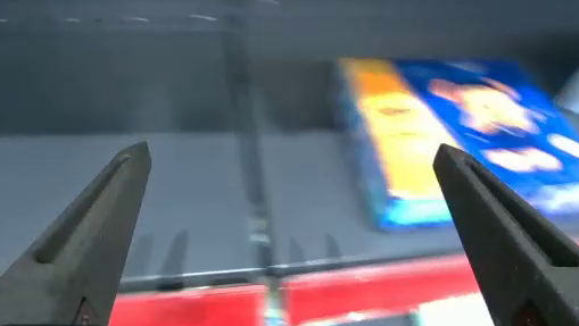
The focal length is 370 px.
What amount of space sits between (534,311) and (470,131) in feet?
0.753

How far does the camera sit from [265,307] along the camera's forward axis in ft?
0.831

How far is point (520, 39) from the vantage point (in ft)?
1.604

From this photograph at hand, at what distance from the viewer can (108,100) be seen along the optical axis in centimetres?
33.5

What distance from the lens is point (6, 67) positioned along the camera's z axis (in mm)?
347

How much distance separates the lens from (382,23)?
46.5 centimetres

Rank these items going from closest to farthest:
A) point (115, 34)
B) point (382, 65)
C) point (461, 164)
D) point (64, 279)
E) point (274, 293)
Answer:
1. point (64, 279)
2. point (461, 164)
3. point (274, 293)
4. point (382, 65)
5. point (115, 34)

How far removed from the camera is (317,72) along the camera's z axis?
0.396 meters

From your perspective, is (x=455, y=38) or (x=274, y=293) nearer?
(x=274, y=293)

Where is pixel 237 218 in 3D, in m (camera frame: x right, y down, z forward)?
(-0.038, 0.041, 0.275)

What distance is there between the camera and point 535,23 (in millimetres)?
512

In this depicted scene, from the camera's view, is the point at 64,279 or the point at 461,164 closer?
the point at 64,279

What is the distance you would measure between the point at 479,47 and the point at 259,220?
0.361 metres

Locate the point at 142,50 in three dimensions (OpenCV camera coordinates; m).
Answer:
(-0.154, -0.118, 0.387)

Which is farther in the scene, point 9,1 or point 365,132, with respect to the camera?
point 9,1

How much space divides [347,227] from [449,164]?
17.1cm

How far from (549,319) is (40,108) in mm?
373

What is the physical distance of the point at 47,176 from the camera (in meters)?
0.277

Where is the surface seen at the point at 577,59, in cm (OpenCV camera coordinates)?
(34.0, -12.3, 46.9)

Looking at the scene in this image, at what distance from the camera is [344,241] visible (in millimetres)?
275

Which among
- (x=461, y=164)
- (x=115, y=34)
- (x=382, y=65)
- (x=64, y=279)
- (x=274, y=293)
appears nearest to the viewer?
(x=64, y=279)

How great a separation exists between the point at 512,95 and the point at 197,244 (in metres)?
0.277

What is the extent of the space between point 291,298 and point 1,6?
403 mm
